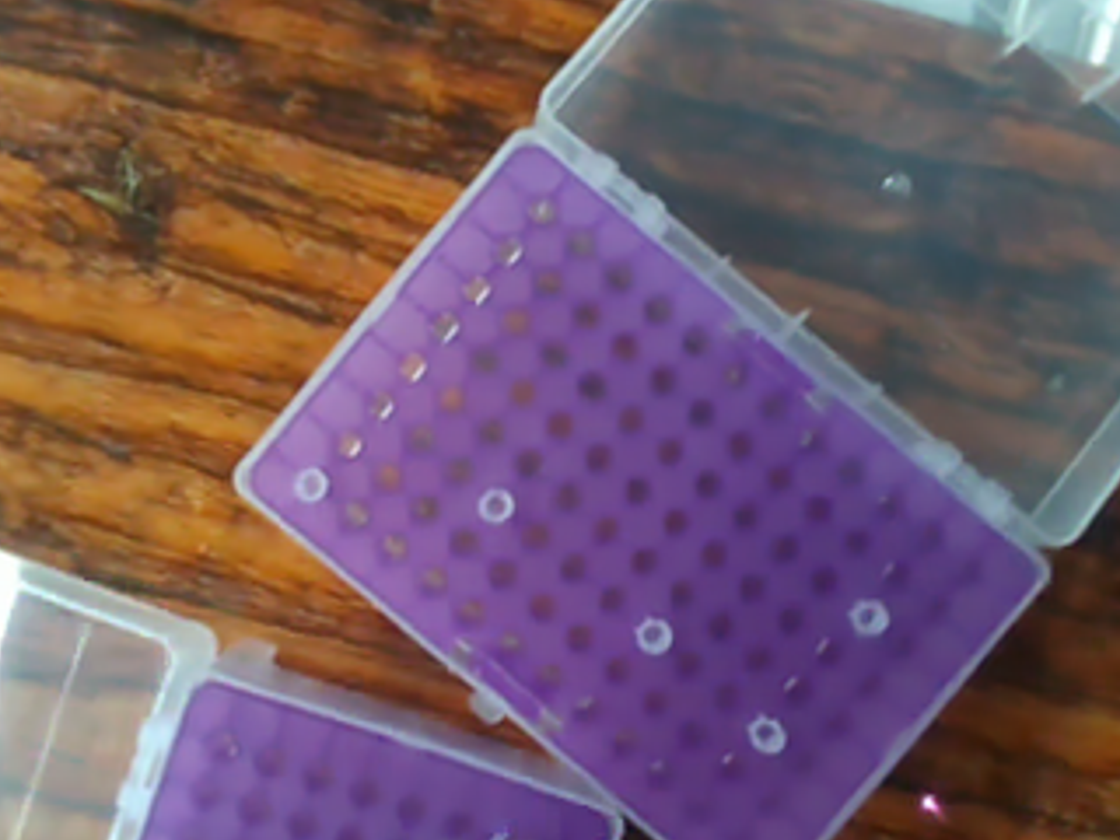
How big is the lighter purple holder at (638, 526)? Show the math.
Real size ≈ 12.1 cm
Edges: (376, 301), (904, 744)
Size in the image = √((904 − 376)² + (744 − 301)²) = 689 px
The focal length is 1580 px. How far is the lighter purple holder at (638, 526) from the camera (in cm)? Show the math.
Depth = focal length × real size / size in the image = 1580 × 12.1 / 689 = 27.7 cm
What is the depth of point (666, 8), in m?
0.316
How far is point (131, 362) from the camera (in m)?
0.320
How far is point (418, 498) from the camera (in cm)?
27.8
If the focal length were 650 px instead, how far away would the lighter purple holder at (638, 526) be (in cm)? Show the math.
Depth = focal length × real size / size in the image = 650 × 12.1 / 689 = 11.4 cm
